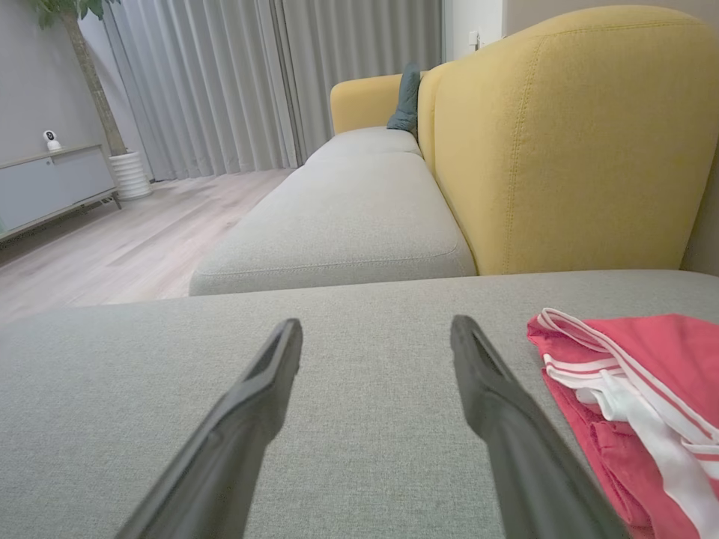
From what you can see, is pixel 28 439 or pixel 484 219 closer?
pixel 28 439

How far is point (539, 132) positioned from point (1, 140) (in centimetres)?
331.5

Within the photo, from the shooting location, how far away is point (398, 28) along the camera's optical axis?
10.959 ft

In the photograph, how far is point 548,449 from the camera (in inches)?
2.48

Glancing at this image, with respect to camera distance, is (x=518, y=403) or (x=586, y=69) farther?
(x=586, y=69)

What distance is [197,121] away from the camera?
3.79 metres

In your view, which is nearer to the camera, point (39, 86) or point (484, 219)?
point (484, 219)

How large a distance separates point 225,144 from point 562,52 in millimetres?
3858

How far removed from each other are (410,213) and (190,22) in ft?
12.21

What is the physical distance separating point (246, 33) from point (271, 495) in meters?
4.03

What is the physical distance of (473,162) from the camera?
72.4 centimetres

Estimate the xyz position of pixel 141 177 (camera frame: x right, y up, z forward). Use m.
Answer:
(-1.896, 0.793, 3.300)

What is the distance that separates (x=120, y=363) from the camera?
0.39 meters

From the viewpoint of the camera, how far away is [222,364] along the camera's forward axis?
1.186 feet

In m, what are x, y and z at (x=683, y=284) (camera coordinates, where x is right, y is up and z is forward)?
(0.395, -0.018, 0.428)

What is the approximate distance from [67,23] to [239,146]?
5.012ft

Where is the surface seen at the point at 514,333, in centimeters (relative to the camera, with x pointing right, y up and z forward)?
(15.2, -6.3, 35.2)

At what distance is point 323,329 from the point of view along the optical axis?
39.7 centimetres

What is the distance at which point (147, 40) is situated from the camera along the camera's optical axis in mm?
3526

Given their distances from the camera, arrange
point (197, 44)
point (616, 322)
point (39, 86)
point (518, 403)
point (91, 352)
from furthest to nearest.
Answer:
1. point (197, 44)
2. point (39, 86)
3. point (91, 352)
4. point (616, 322)
5. point (518, 403)

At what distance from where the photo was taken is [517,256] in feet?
1.96

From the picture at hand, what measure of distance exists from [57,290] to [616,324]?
2.06 m

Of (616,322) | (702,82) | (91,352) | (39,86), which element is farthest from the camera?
(39,86)
